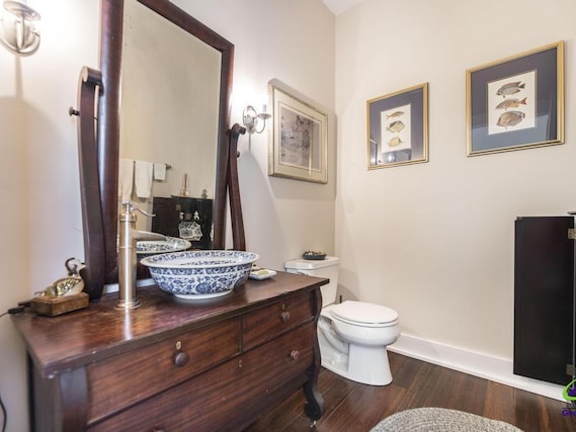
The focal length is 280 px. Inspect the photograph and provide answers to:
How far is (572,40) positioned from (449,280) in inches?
66.1

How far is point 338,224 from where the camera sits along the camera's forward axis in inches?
105

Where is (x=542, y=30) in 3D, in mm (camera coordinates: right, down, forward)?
(1616, -1177, 1726)

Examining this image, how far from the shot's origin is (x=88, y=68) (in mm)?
1056

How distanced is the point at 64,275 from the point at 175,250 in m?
0.42

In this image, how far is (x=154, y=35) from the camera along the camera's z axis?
4.28 ft

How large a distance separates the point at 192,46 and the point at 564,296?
2.45 m

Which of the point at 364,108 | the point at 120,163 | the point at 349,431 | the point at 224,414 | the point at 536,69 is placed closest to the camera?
the point at 224,414

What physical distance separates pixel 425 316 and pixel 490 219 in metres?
0.87

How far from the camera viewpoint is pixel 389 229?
2.36m

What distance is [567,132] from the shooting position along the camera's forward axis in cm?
164

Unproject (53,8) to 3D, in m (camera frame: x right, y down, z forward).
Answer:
(-0.83, -0.74, 1.04)

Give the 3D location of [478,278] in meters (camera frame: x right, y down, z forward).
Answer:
(1.35, 0.44, 1.94)

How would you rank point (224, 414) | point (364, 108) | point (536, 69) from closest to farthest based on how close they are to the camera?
point (224, 414) → point (536, 69) → point (364, 108)

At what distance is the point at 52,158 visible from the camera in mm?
1053

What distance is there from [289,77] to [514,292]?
212cm

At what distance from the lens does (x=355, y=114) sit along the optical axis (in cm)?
256

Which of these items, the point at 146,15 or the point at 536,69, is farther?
the point at 536,69

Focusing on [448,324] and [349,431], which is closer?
[349,431]

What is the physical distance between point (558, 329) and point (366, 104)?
2070 mm

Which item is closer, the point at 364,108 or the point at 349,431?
the point at 349,431

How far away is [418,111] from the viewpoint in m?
2.21

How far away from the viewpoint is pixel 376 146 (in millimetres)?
2441
